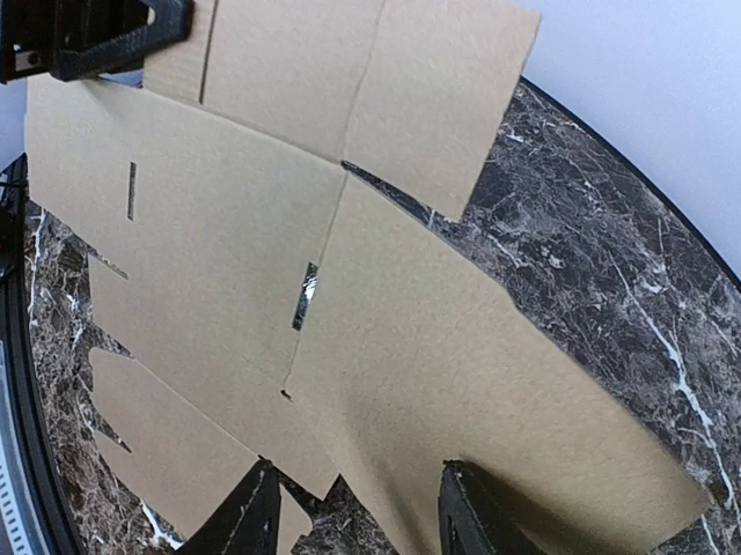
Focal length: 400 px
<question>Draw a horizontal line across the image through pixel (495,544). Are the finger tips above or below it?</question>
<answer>Above</answer>
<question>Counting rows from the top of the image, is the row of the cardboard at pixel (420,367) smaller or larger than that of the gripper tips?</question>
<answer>Smaller</answer>
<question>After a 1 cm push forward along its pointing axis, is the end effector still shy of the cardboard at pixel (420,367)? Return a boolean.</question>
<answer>True</answer>
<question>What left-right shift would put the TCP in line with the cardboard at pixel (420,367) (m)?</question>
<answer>right 0.017</answer>
